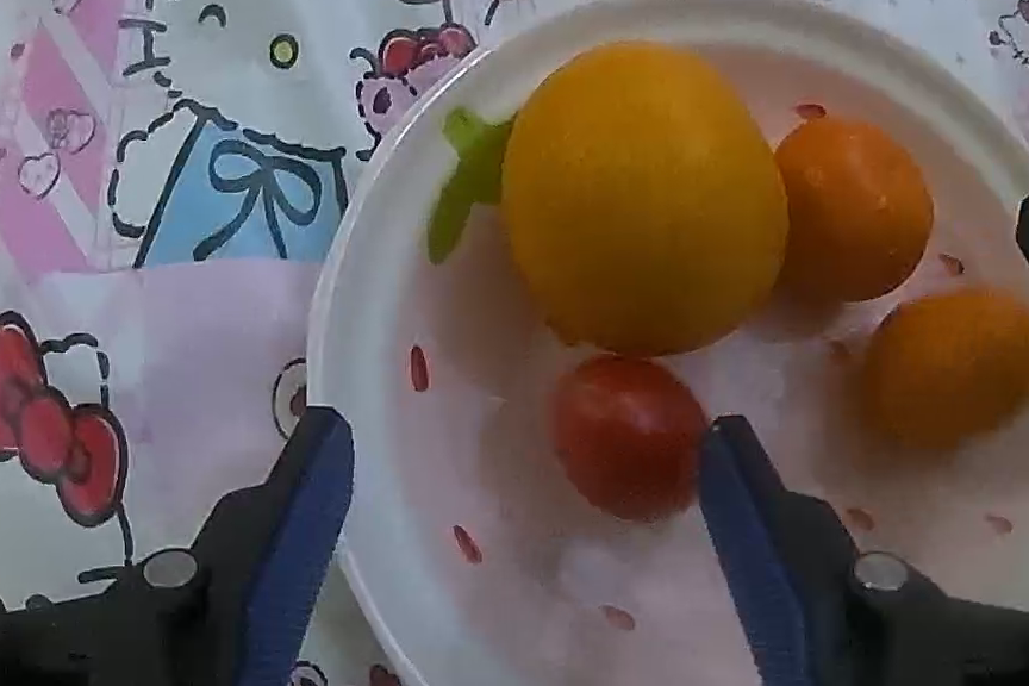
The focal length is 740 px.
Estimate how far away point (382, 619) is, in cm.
12.0
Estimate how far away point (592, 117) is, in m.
0.128
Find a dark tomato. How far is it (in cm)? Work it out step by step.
Pixel: (627, 425)
Edges: (613, 513), (638, 358)
Size in pixels = √((638 − 613)² + (513 − 358)²) = 157 px
Physical size ≈ 3.1 cm
Depth = focal length × physical size / size in pixels = 740 × 3.1 / 157 = 14.6 cm
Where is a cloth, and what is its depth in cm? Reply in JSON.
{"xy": [51, 1], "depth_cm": 16.7}
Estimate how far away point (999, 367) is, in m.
0.133
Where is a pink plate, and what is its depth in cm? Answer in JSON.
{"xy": [574, 641], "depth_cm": 13.9}
